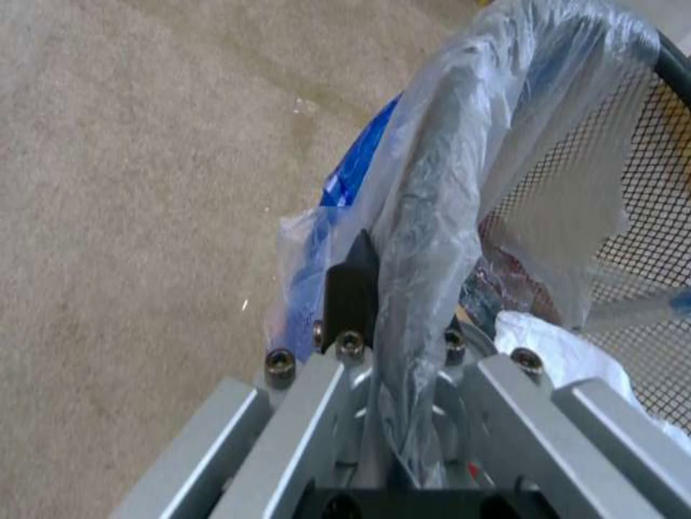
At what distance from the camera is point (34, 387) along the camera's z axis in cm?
38.8

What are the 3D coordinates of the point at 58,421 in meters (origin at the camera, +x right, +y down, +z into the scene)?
(-0.314, 0.135, 0.386)

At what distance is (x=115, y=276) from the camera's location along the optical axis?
446 mm

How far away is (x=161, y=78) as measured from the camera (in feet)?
1.831

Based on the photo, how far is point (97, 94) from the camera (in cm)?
51.4

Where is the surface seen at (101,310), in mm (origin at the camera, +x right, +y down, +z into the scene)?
(-297, 48, 431)

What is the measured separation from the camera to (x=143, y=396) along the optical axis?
418 mm

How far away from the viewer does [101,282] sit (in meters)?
0.439

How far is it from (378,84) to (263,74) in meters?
0.250

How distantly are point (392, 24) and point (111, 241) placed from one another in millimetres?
698

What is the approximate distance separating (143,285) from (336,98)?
17.06 inches

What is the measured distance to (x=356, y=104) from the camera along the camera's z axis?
0.714 m

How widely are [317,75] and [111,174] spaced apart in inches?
15.40

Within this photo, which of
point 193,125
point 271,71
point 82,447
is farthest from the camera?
point 271,71

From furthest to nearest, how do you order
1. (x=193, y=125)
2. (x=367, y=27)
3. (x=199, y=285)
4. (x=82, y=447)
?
(x=367, y=27)
(x=193, y=125)
(x=199, y=285)
(x=82, y=447)

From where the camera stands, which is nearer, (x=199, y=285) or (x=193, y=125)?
(x=199, y=285)

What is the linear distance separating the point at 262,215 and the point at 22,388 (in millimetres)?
318

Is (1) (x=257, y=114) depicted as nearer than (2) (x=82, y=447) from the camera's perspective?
No

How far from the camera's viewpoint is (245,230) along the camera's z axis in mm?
526

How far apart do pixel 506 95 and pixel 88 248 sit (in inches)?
19.68

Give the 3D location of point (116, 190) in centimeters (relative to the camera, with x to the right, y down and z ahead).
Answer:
(-31.1, -6.9, 48.0)

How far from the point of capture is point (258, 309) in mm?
493

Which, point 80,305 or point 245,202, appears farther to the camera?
point 245,202
